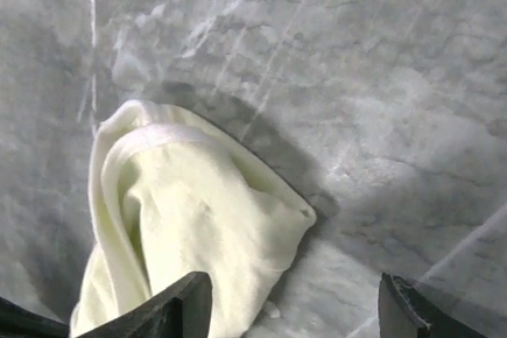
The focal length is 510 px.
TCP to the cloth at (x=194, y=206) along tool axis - 1.4 inches
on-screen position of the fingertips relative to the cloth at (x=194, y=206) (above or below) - below
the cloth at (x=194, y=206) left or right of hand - left
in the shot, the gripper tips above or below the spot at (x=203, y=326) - above
